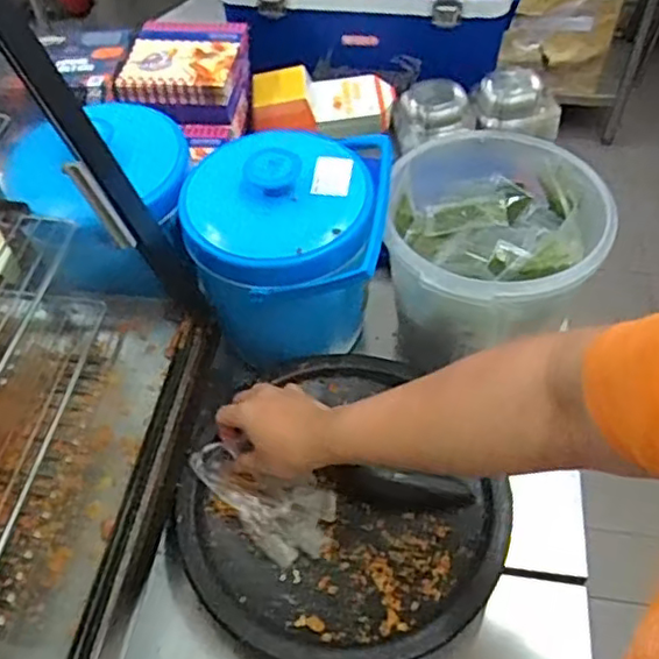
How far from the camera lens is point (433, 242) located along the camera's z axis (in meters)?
0.876

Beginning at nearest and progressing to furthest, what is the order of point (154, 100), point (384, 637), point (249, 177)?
1. point (384, 637)
2. point (249, 177)
3. point (154, 100)

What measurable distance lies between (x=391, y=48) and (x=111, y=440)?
844 mm

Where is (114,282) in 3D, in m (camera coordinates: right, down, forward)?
(-0.251, -0.055, 0.844)

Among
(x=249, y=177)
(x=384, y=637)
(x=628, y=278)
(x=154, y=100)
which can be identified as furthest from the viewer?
(x=628, y=278)

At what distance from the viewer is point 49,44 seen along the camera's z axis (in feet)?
3.838

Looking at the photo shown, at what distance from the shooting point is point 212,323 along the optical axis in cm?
87.7

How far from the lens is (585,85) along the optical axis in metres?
2.232

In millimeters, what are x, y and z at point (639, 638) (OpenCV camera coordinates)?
(151, 150, 364)

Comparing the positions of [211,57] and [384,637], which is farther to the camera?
[211,57]

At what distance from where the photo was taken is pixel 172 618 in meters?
0.778

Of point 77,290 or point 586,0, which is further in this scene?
point 586,0

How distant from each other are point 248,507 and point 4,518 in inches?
9.26

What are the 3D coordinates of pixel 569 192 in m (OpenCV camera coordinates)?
(0.278, -0.159, 0.839)

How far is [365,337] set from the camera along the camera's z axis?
97.1cm

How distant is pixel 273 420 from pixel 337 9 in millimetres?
796

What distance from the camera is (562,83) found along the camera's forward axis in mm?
2215

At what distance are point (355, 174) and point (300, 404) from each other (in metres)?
0.269

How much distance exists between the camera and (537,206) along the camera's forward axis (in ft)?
2.810

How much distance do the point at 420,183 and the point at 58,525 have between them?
626 millimetres

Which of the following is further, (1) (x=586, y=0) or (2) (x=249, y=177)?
(1) (x=586, y=0)

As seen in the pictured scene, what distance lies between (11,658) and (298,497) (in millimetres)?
299

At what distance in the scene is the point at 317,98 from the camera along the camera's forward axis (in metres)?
1.208
